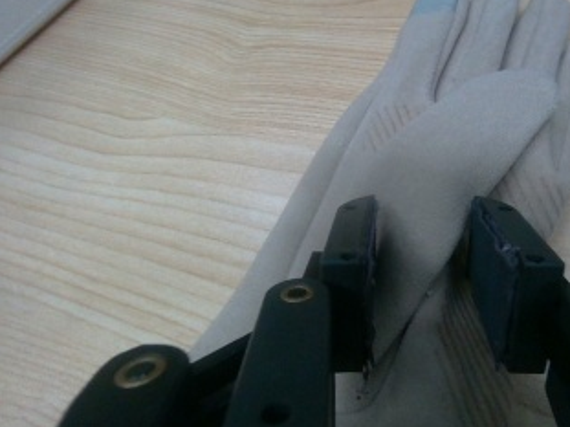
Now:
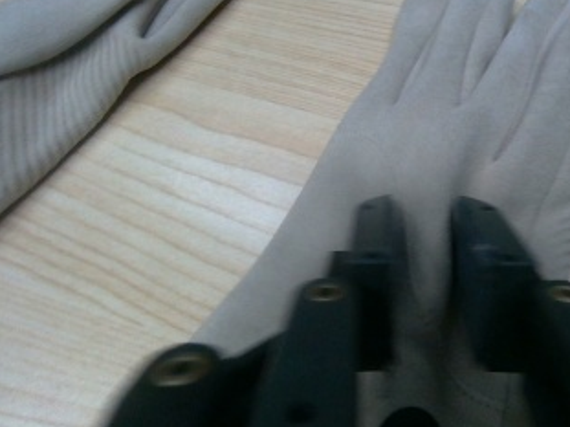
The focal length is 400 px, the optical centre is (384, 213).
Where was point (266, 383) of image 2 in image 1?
on the gripper
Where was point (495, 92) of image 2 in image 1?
out of view
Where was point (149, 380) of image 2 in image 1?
on the gripper
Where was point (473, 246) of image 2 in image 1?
on the gripper
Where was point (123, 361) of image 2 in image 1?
out of view
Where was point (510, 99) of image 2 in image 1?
out of view
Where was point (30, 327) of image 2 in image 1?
out of view
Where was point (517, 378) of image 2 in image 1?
on the gripper
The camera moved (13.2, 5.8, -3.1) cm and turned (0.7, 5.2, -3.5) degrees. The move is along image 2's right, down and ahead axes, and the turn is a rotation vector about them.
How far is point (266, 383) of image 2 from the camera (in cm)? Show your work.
Same point in image 1: it moves with the camera, so can't triangulate
Depth ≈ 5.1 cm
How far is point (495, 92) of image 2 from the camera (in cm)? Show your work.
Same point in image 1: out of view, so can't triangulate
Depth ≈ 12.7 cm
